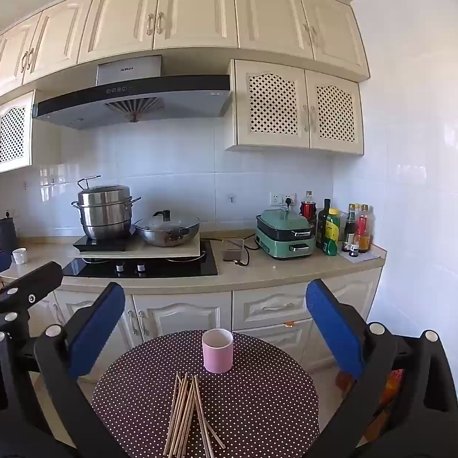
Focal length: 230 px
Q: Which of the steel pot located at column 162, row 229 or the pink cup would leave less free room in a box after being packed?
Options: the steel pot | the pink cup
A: the steel pot
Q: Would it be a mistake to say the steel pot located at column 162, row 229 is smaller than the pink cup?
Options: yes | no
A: yes
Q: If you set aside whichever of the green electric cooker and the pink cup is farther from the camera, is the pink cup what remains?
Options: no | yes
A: yes
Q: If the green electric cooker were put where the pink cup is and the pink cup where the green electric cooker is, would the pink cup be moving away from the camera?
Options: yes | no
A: yes
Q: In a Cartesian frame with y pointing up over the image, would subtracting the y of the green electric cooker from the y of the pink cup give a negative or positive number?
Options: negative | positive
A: negative
